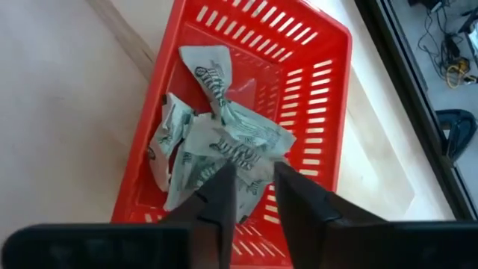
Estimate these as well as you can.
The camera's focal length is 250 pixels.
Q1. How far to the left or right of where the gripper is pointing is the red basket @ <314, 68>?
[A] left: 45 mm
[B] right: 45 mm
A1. [B] right: 45 mm

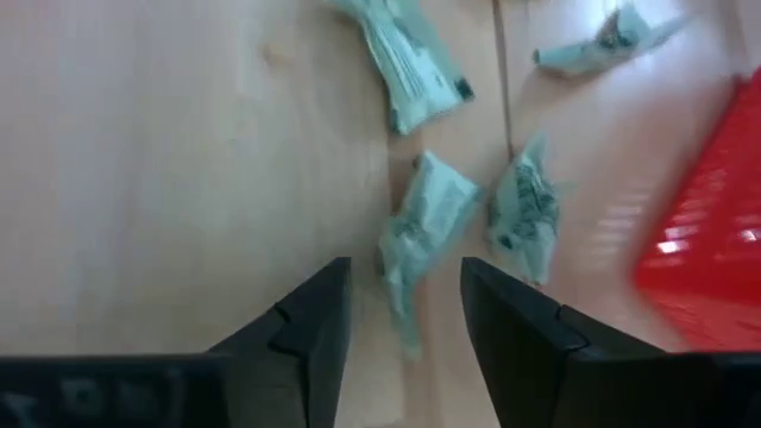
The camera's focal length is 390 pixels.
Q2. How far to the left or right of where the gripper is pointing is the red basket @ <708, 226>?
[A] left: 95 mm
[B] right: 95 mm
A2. [B] right: 95 mm

